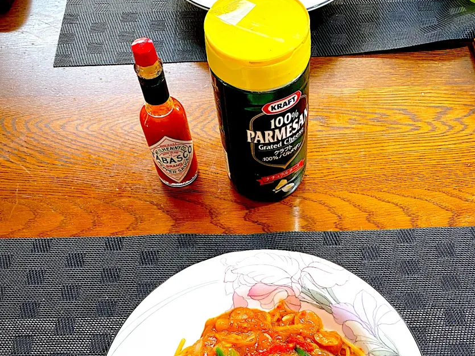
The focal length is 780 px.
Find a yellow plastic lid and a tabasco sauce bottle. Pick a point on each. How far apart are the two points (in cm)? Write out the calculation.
Yellow plastic lid: pixel (257, 38), depth: about 52.1 cm
Tabasco sauce bottle: pixel (162, 120), depth: about 60.5 cm
Difference in the image plane: about 8.4 cm
Depth difference = 60.5 - 52.1 = 8.4 cm
Total distance = sqrt(difference in the image plane^2 + depth difference^2) = sqrt(8.4^2 + 8.4^2) = 11.9 cm
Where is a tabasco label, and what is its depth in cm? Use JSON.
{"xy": [173, 158], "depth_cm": 63.4}
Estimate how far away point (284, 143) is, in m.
0.588
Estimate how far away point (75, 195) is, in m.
0.669
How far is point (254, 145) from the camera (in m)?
0.586
